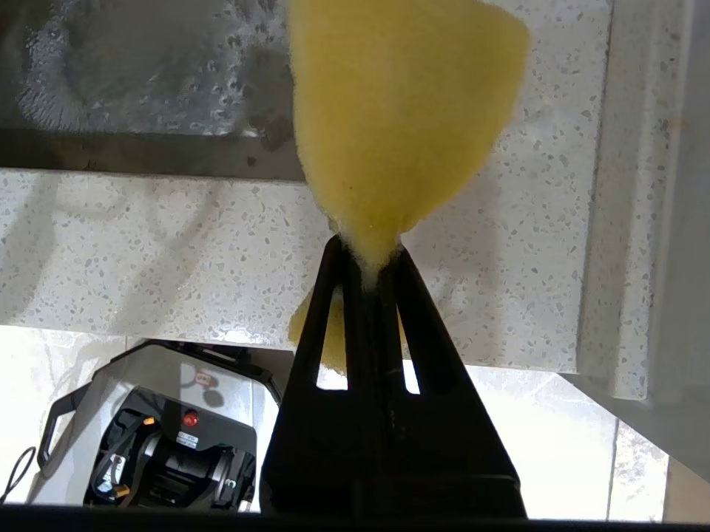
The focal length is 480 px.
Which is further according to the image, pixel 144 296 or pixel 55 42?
pixel 55 42

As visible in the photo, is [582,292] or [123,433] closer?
[582,292]

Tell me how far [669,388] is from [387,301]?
0.178 meters

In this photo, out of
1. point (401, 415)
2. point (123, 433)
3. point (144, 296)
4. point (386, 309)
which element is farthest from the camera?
point (123, 433)

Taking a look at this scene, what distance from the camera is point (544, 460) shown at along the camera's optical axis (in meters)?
1.073

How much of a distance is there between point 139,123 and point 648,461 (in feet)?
3.900

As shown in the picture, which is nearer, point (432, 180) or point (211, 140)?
point (432, 180)

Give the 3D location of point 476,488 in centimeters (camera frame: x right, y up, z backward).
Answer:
(1.8, -3.3, -7.1)

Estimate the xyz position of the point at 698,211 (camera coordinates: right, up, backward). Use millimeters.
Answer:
(144, 23, -210)

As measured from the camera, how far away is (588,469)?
1.071m

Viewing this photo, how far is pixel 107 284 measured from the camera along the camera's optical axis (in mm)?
282

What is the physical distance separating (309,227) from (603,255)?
0.156 m

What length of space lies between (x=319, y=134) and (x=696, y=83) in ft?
0.658

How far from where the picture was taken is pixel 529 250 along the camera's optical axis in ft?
0.884

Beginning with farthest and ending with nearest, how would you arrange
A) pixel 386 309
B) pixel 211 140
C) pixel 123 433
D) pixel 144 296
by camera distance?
1. pixel 123 433
2. pixel 211 140
3. pixel 144 296
4. pixel 386 309

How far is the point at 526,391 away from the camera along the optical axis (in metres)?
1.071

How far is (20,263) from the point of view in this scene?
28.3 cm

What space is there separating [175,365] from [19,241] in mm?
693

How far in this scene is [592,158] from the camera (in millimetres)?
266

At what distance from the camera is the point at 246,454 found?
95.4 cm

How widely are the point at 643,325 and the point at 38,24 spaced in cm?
61.5

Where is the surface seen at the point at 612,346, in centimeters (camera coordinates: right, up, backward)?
(12.5, -3.9, -24.1)

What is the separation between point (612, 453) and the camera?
3.510 feet
